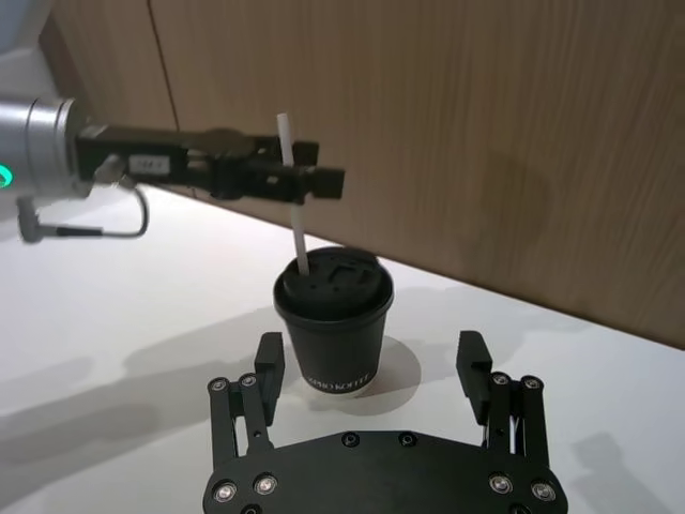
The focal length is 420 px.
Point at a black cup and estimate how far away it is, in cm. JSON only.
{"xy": [334, 307], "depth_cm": 28.3}
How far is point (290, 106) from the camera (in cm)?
51.5
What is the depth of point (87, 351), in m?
0.39
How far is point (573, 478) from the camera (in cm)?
27.7
